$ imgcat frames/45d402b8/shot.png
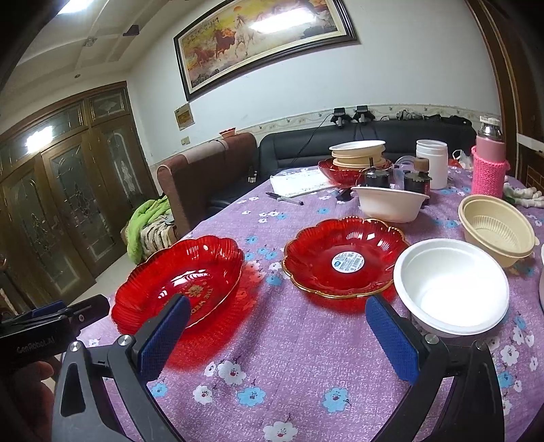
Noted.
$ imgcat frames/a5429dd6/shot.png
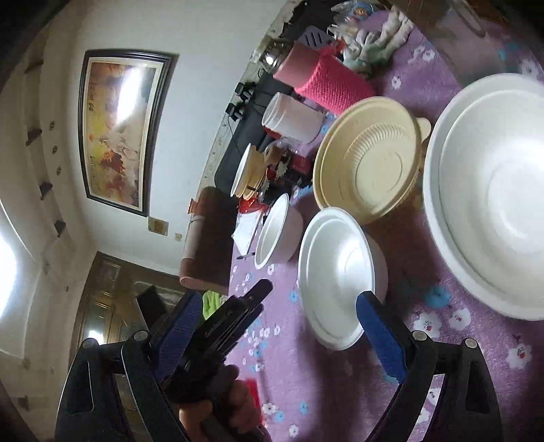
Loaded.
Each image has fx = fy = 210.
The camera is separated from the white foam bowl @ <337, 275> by 226 mm.
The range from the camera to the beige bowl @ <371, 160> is 219 mm.
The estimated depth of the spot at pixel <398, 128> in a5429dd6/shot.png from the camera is 172 mm.
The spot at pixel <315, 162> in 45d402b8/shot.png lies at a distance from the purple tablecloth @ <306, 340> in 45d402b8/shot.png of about 1435 mm.
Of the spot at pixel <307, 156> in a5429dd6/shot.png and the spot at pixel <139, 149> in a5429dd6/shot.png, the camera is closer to the spot at pixel <307, 156> in a5429dd6/shot.png.
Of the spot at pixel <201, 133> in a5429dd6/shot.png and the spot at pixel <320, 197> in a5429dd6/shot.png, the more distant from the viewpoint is the spot at pixel <201, 133> in a5429dd6/shot.png.
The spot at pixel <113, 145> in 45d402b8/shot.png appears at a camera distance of 2192 mm.
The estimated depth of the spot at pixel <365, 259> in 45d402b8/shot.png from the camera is 252 mm.
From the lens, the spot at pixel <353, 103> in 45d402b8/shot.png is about 1336 mm away.
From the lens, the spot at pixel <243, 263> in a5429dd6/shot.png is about 580 mm away.
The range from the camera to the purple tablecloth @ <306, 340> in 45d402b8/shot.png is 179 mm.
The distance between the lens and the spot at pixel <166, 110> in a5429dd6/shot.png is 1347 mm.
